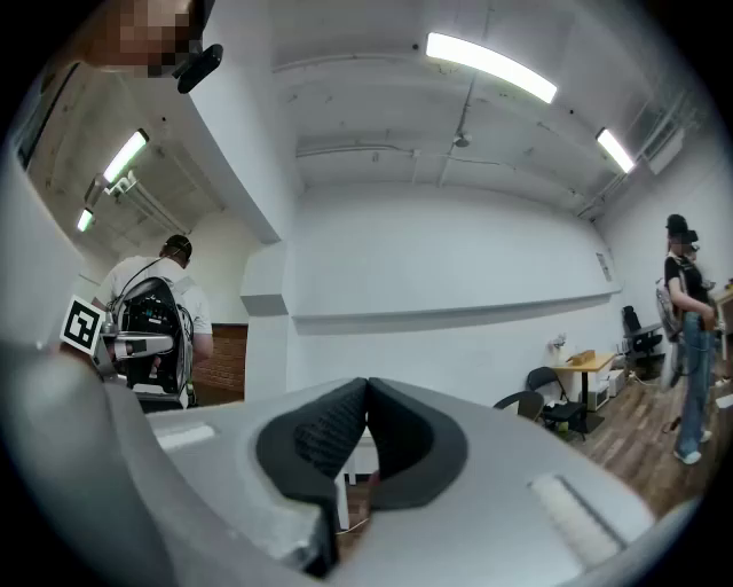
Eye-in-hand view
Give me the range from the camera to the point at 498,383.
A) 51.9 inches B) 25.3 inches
A) 51.9 inches
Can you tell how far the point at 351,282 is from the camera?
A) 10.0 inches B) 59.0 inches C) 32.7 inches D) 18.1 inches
B) 59.0 inches
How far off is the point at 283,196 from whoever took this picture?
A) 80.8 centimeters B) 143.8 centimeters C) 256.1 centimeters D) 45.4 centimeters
B) 143.8 centimeters
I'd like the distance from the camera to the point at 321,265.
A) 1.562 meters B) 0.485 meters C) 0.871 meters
A) 1.562 meters
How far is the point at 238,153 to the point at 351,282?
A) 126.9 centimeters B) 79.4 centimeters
A) 126.9 centimeters
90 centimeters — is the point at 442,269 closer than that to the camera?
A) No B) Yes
A) No
